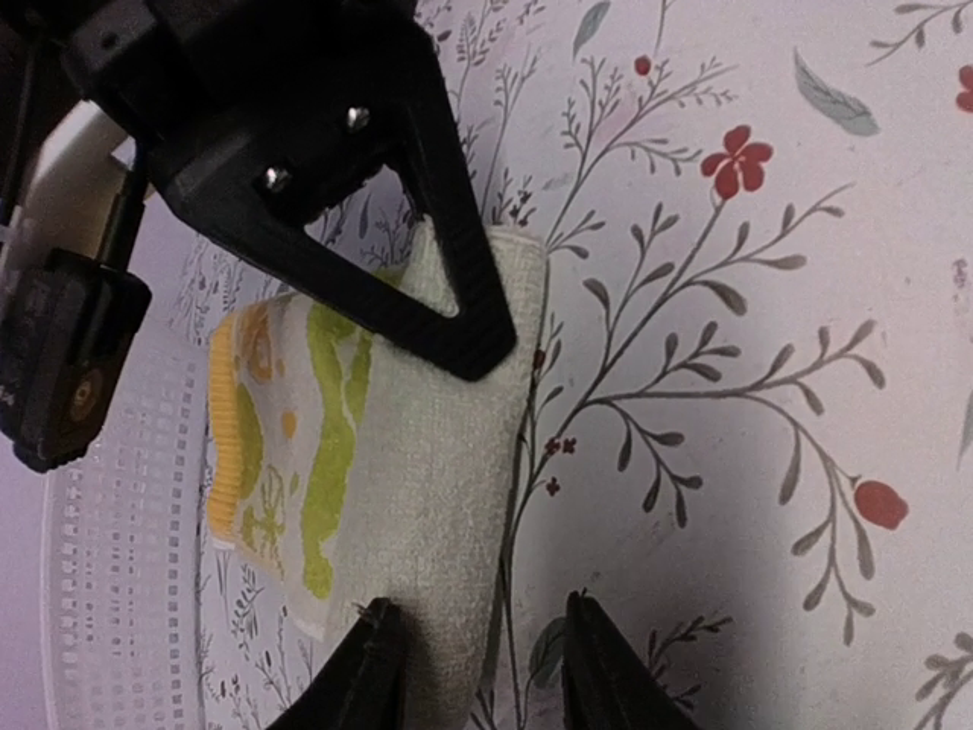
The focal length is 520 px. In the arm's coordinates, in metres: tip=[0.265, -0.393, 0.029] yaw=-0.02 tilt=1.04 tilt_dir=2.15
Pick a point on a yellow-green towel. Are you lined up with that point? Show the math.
Yellow-green towel: pixel (443, 502)
Spot straight below the gripper: (555, 607)
Offset right in the image ≈ -0.012 m
Offset up in the image ≈ 0.025 m
Image right, in the arm's axes = (cos(yaw), sin(yaw)) = (cos(-0.02), sin(-0.02)) = (1.000, -0.020)
Image up, in the arm's axes = (-sin(yaw), cos(yaw)) = (0.020, 1.000)
Move = offset right × image right + offset up × image up = -0.012 × (1.000, -0.020) + 0.025 × (0.020, 1.000) = (-0.011, 0.025) m
Goal = tip + move = (0.265, -0.393) + (-0.011, 0.025) = (0.254, -0.368) m
Distance to move = √((-0.011)² + 0.025²) = 0.027 m
Lined up (within 0.02 m)? 0.027 ≥ 0.02, so no
